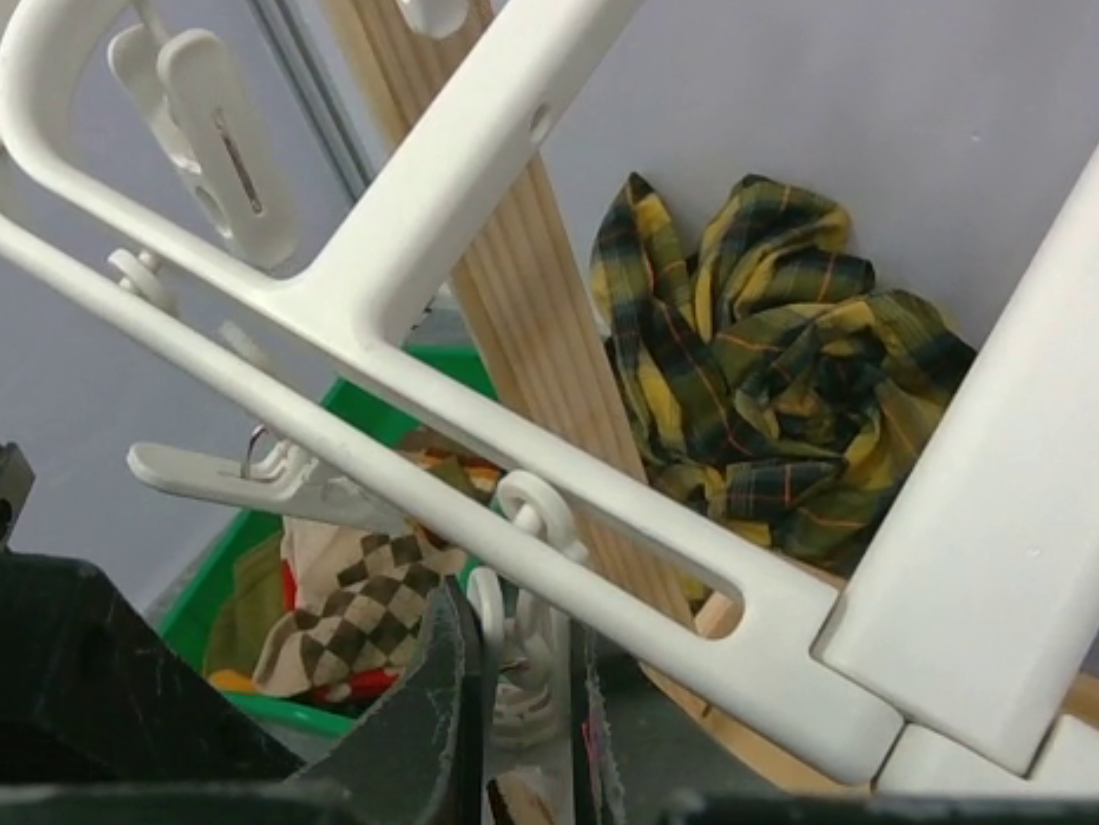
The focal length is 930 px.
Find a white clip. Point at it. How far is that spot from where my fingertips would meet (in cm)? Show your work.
Where the fingertips would meet: pixel (538, 619), depth ≈ 14.9 cm
White clip: pixel (180, 76), depth ≈ 16.5 cm
Ahead = object depth − fingertip depth = 16.5 − 14.9 = 1.6 cm
Right of the fingertips ≈ -6.5 cm
Down from the fingertips ≈ -9.5 cm
Total distance = √(ahead² + right² + down²) = √(1.6² + (-6.5)² + (-9.5)²) = 11.6 cm
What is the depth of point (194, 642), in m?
0.717
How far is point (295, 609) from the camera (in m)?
0.666
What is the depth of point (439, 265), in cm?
13.3
